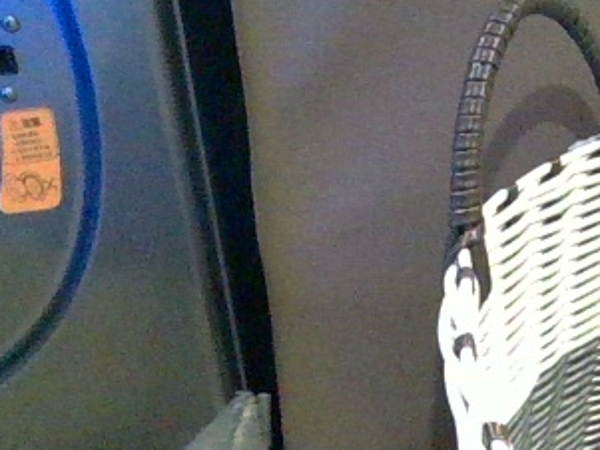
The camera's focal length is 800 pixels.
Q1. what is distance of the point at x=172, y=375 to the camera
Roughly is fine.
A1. About 516 mm.

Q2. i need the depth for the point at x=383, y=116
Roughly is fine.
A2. About 429 mm.

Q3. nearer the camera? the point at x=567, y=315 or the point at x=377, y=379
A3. The point at x=567, y=315.

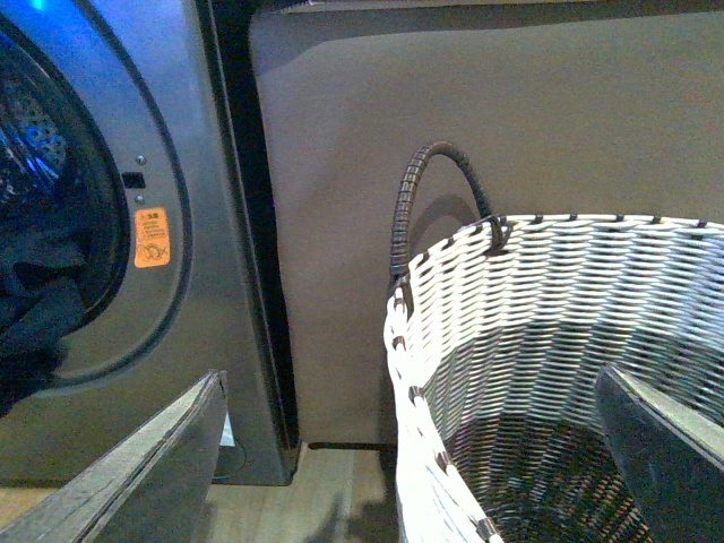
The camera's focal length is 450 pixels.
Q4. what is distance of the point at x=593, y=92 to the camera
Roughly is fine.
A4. About 367 mm.

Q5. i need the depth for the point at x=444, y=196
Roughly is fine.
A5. About 419 mm.

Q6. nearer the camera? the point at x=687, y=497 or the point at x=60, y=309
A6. The point at x=687, y=497.

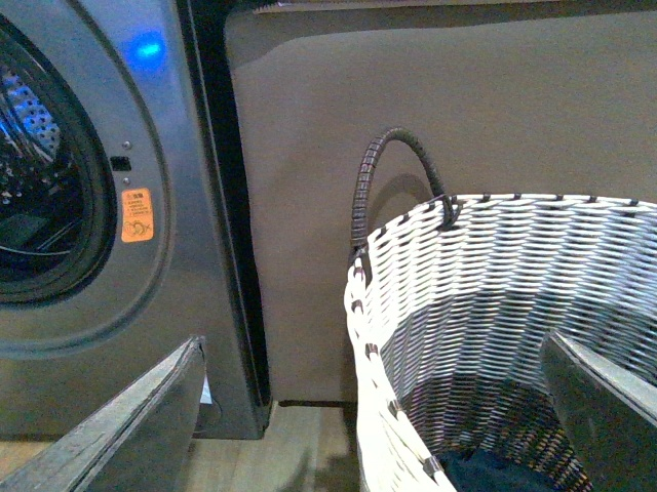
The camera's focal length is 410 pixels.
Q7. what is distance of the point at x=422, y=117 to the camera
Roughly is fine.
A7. About 388 mm.

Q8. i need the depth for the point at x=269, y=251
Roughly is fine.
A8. About 477 mm.

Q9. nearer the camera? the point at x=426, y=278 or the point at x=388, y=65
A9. The point at x=388, y=65.

